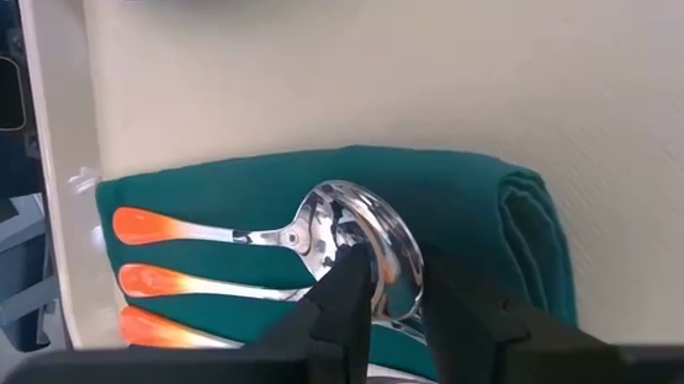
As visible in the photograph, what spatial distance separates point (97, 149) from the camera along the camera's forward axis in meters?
0.230

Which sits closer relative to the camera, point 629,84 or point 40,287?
point 629,84

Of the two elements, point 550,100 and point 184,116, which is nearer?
point 550,100

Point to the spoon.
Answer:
(361,245)

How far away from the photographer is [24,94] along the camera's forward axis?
0.245 m

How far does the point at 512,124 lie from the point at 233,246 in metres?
0.117

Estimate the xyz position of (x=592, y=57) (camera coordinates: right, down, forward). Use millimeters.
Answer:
(70, -38, 109)

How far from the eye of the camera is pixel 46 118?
0.219 meters

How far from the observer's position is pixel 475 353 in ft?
0.226

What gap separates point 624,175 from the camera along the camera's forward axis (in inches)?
4.32

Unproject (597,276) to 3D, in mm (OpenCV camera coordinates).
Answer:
(77, 25, 117)

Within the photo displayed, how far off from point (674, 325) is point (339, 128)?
0.122 metres

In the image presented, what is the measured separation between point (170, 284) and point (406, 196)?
130mm

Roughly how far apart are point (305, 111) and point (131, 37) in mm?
110

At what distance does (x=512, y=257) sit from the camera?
107 mm

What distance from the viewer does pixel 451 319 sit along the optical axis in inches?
3.12

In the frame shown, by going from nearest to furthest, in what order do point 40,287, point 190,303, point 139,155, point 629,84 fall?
point 629,84 → point 190,303 → point 139,155 → point 40,287

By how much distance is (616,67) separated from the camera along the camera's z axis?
0.107 meters
